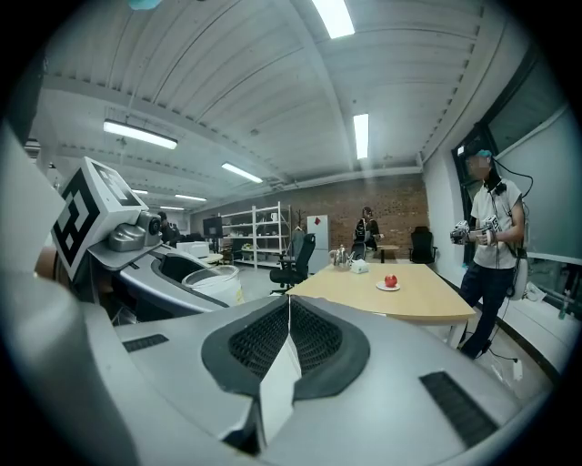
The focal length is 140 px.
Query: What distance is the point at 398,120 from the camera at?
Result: 1.558 m
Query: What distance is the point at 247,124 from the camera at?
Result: 1.859 m
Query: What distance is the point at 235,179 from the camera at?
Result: 4.185 m
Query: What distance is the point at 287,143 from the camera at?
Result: 2.477 m
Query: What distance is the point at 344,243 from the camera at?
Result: 3.611 m
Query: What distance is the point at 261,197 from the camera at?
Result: 4.959 m
